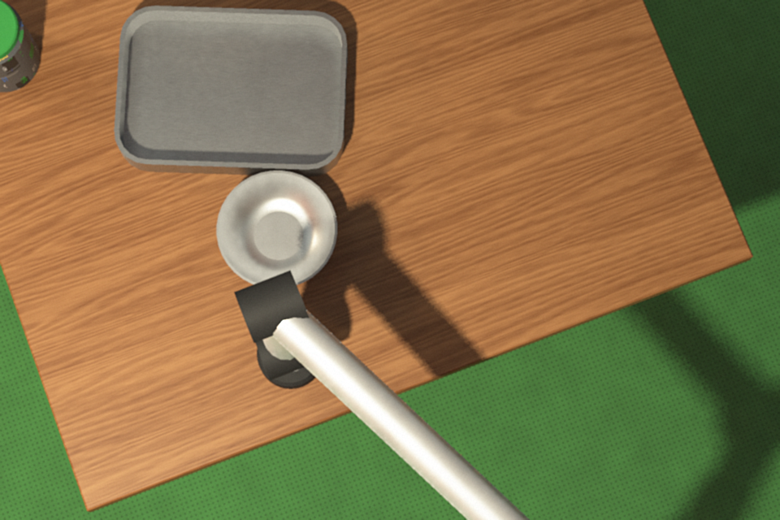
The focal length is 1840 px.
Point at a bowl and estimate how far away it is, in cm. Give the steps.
Location: (276, 227)
Endpoints: (217, 226), (336, 228)
Span in the image = sqrt((336 - 217)**2 + (228 - 226)**2) = 119 px
Real span ~ 14.9 cm
Depth = focal length * real span / span in the image = 1840 * 14.9 / 119 = 230.4 cm
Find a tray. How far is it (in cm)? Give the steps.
Location: (231, 91)
Endpoints: (117, 87), (345, 95)
Span in the image = sqrt((345 - 117)**2 + (95 - 87)**2) = 228 px
Real span ~ 28.9 cm
Depth = focal length * real span / span in the image = 1840 * 28.9 / 228 = 233.2 cm
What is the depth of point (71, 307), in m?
2.31
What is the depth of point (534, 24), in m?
2.38
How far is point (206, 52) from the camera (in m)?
2.37
